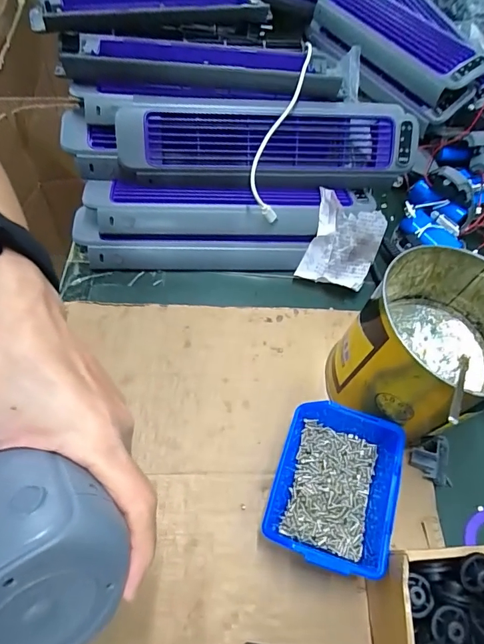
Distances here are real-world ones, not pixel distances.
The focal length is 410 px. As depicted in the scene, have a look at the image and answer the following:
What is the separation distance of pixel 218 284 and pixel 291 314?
0.084 meters

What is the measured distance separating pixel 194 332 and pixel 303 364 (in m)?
0.108

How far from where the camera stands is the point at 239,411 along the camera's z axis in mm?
359

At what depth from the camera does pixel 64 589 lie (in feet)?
0.540

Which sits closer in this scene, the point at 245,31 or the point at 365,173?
the point at 365,173

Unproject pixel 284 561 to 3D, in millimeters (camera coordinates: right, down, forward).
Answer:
(32, 181, 306)

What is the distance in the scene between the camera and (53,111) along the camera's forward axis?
0.845 metres

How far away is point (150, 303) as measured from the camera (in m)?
0.405

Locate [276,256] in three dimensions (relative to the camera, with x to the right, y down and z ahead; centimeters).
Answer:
(3.7, -6.8, 43.6)

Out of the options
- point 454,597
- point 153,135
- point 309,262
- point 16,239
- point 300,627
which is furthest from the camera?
point 309,262

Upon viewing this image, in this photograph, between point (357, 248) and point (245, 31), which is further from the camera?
point (245, 31)

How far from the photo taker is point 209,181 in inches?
16.45

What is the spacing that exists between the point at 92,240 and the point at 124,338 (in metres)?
0.103

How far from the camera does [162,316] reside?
403mm

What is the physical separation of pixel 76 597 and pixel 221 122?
0.384m

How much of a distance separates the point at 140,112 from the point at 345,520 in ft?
1.296

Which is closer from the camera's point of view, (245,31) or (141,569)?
(141,569)

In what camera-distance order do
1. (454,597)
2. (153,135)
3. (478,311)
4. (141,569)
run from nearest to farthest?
(141,569) < (454,597) < (478,311) < (153,135)

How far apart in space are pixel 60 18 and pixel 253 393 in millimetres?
438

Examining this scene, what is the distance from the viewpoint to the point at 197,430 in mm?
346

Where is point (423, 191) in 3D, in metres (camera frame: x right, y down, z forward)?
(0.208, -0.150, 0.478)

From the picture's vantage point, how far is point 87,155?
1.342 feet

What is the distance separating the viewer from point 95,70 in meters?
0.397
